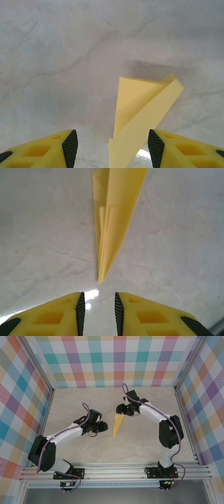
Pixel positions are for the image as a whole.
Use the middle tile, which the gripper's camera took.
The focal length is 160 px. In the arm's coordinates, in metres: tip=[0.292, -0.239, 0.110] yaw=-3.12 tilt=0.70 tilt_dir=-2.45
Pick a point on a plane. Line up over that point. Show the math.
Plane: at (119, 200)
Spot straight below the gripper: (50, 269)
Gap right in the picture ≈ 0.088 m
Gap up in the picture ≈ 0.078 m
Picture right, in the arm's axes = (cos(yaw), sin(yaw)) = (cos(-3.12), sin(-3.12)) = (-1.000, -0.022)
Picture up, in the arm's axes = (-sin(yaw), cos(yaw)) = (0.022, -1.000)
Move = gap right × picture right + gap up × picture up = 0.088 × (-1.000, -0.022) + 0.078 × (0.022, -1.000) = (-0.086, -0.080) m
Target = tip + move = (0.292, -0.239) + (-0.086, -0.080) = (0.206, -0.319) m
Length of the move = √((-0.086)² + (-0.080)²) = 0.117 m
Lined up to begin with (within 0.02 m)? 0.117 ≥ 0.02, so no
